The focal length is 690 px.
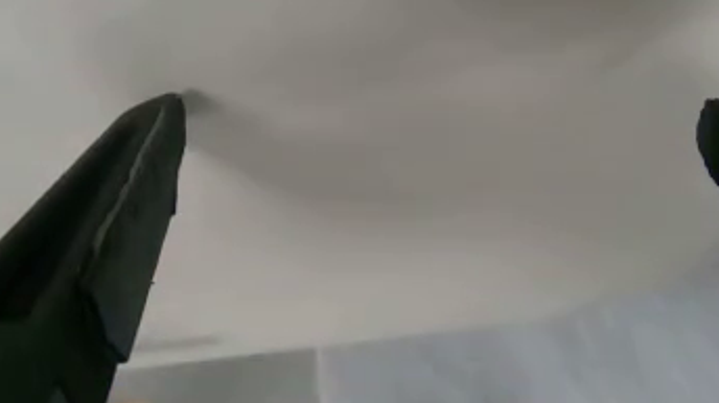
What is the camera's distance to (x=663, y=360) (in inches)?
26.13

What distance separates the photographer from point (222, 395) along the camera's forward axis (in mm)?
834

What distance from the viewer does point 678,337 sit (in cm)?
65.5

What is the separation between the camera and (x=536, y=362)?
0.762 metres
